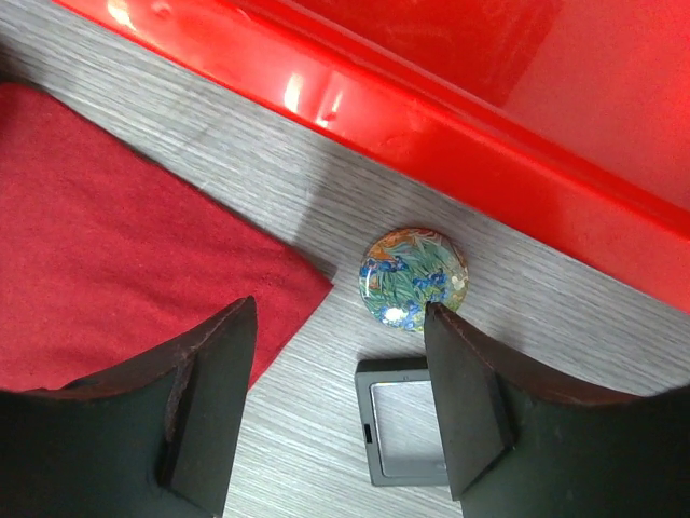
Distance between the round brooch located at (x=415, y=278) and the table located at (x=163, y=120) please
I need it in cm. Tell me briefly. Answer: Estimated: 11.4 cm.
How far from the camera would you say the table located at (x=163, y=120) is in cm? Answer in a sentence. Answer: That's 15.9 cm.
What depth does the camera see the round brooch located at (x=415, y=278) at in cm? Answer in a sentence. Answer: The depth is 16.6 cm.
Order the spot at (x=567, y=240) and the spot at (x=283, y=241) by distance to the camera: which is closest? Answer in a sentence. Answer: The spot at (x=567, y=240) sits closer.
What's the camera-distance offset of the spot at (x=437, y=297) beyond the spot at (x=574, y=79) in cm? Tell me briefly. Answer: Roughly 2.7 cm farther from the camera.
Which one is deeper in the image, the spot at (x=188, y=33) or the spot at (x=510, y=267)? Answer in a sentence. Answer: The spot at (x=510, y=267) lies farther out.
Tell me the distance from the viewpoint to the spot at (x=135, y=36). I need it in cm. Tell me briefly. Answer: About 7.7 cm.
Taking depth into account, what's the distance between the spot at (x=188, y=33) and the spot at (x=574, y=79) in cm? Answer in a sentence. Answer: I'd say 12.5 cm.
